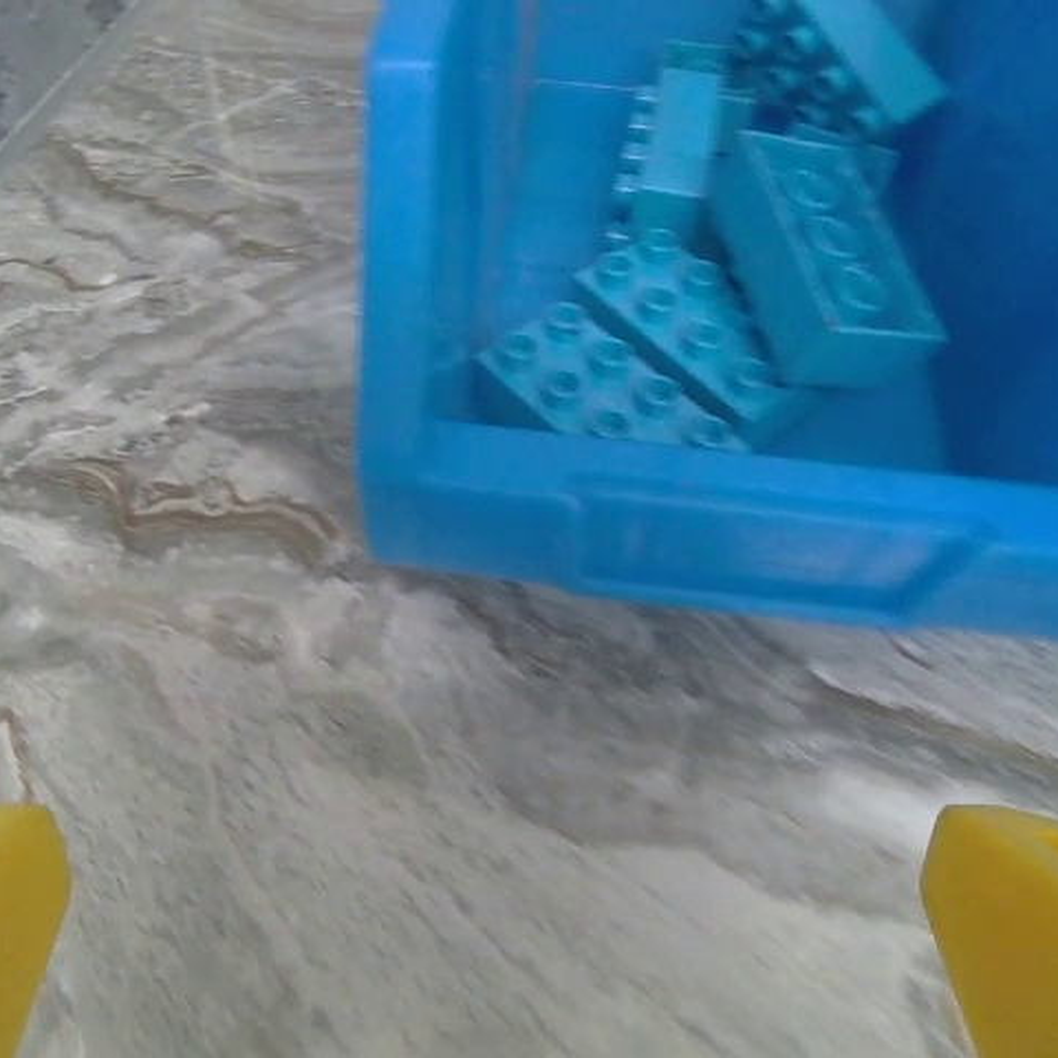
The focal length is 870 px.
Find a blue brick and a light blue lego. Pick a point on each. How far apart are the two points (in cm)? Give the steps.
Blue brick: at (834, 60), depth: about 25.4 cm
Light blue lego: at (845, 314), depth: about 19.6 cm
Offset across the image: about 9.3 cm
Depth offset = 25.4 - 19.6 = 5.8 cm
Total distance = sqrt(offset across the image^2 + depth offset^2) = sqrt(9.3^2 + 5.8^2) = 11.0 cm
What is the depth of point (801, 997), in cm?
16.0
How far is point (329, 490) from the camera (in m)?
0.221
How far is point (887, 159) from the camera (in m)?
0.255
